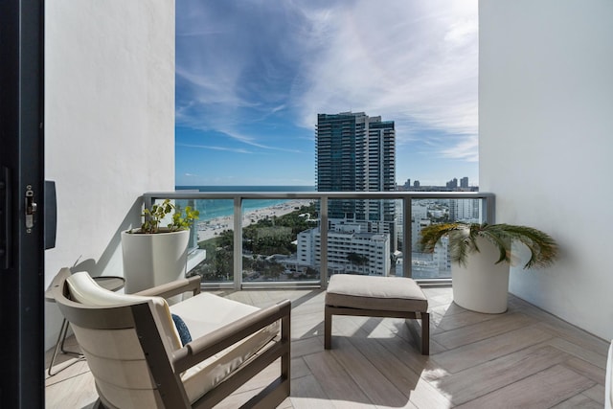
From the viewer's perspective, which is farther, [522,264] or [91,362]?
[522,264]

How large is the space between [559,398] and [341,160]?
3.52 meters

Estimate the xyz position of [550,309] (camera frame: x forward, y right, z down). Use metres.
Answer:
(2.59, 2.26, 0.98)

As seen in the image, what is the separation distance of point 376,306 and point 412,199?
167 cm

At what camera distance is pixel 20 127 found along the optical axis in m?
0.56

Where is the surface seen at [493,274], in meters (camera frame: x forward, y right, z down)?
(2.58, 1.73, 0.65)

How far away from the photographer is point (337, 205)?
128 inches

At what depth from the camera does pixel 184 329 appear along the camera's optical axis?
3.80 ft

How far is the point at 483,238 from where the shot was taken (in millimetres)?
2586

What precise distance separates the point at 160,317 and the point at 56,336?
68.6 inches

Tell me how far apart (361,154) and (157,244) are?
10.2 ft

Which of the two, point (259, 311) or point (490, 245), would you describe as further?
point (490, 245)

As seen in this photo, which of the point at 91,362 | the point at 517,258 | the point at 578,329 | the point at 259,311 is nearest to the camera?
the point at 91,362

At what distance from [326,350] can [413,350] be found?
634 millimetres

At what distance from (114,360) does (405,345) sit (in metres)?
1.88

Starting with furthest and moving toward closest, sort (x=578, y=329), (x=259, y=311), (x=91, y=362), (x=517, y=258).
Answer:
1. (x=517, y=258)
2. (x=578, y=329)
3. (x=259, y=311)
4. (x=91, y=362)

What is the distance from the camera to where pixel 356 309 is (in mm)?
2041

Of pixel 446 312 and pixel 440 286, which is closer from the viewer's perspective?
pixel 446 312

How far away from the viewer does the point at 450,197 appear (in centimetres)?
327

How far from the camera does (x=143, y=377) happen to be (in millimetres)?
938

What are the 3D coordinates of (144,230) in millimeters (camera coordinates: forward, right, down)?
(2633, -1532, 244)

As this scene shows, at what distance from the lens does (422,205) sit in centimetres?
330

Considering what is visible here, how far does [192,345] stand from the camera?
1.04m
